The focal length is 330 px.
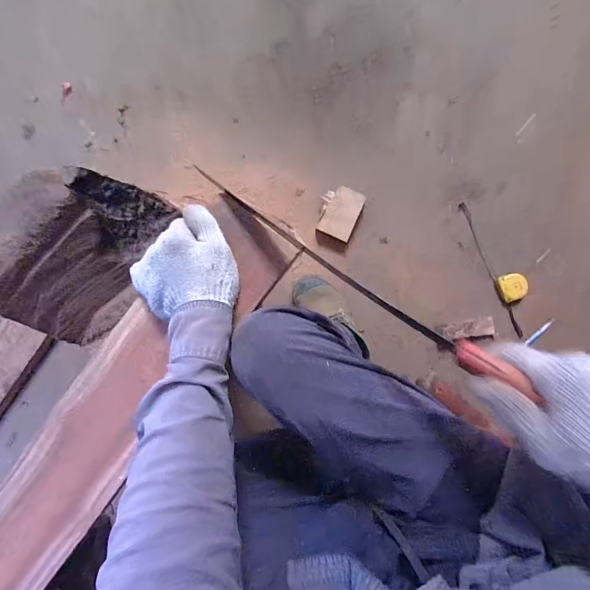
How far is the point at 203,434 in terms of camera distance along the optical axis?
0.303m

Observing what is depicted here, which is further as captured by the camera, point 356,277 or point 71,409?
point 356,277

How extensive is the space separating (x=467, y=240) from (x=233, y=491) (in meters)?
0.736

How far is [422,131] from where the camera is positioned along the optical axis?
0.778 metres

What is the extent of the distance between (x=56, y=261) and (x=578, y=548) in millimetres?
653

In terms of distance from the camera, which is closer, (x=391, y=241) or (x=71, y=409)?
(x=71, y=409)

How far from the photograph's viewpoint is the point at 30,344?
82.9cm

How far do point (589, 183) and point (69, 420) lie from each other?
3.595 ft

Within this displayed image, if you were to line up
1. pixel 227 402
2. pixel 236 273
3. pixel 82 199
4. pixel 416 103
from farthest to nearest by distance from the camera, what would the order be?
pixel 416 103
pixel 82 199
pixel 236 273
pixel 227 402

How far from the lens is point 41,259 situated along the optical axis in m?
0.450

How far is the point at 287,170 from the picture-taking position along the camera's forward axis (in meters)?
0.825

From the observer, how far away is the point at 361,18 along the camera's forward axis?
2.715 feet

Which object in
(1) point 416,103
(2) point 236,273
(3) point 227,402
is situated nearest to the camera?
(3) point 227,402

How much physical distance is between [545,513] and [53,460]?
0.559m

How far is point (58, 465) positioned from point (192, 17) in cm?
98.9

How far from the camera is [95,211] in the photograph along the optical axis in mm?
456

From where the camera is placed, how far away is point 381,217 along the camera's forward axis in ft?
2.586

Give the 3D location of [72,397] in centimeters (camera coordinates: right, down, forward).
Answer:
(-28.4, 13.3, 42.3)

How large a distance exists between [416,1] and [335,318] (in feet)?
2.403

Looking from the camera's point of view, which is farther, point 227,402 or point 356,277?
point 356,277

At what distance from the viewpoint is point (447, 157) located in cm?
77.5

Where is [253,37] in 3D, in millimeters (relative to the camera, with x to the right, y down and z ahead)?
(-99, -612, 840)

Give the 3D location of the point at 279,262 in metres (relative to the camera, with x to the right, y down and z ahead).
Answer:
(-0.018, -0.038, 0.405)
